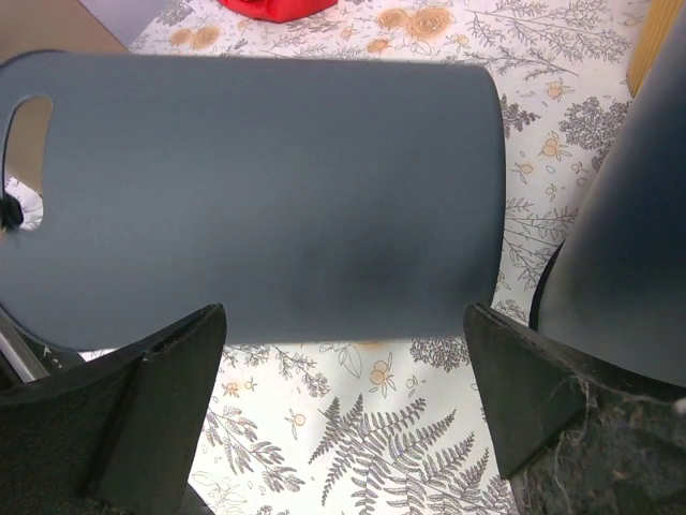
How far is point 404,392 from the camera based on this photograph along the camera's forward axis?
0.30 meters

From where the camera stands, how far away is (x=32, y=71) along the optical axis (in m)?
0.19

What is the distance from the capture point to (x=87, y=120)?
0.597 ft

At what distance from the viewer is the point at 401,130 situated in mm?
183

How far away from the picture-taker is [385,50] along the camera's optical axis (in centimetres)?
42.7

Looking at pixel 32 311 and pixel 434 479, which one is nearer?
pixel 32 311

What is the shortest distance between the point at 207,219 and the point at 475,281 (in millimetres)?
123

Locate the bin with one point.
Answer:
[627,247]

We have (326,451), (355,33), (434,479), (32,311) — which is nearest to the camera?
(32,311)

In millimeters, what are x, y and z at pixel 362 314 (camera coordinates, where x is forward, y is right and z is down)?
(204, 8, 25)

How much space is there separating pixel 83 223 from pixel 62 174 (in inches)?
0.89

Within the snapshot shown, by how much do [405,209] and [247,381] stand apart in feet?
0.72

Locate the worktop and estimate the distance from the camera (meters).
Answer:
(429, 32), 0.420 meters

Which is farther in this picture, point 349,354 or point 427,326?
point 349,354

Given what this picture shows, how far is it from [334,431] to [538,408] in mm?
233

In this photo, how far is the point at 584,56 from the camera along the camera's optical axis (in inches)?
14.19

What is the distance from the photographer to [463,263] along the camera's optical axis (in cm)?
18.9

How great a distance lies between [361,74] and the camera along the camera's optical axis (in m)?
0.19

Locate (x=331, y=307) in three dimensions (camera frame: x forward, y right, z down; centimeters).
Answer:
(20.1, -0.7, 2.1)
